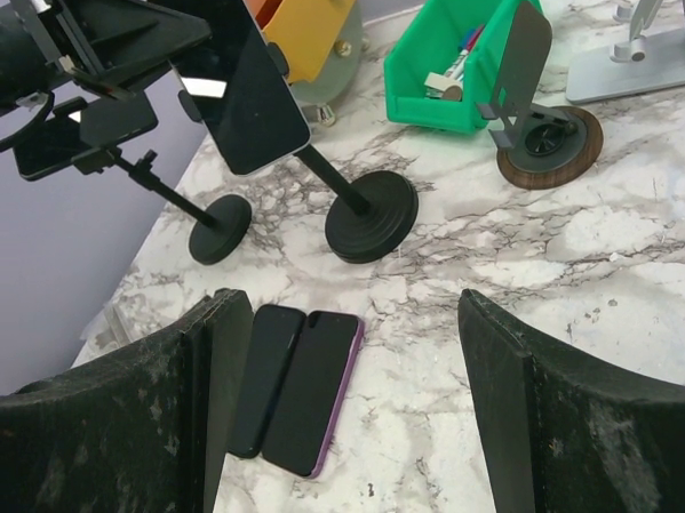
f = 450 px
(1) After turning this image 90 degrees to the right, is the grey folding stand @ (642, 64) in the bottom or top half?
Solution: Bottom
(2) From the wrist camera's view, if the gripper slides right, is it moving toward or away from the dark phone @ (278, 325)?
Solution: Away from
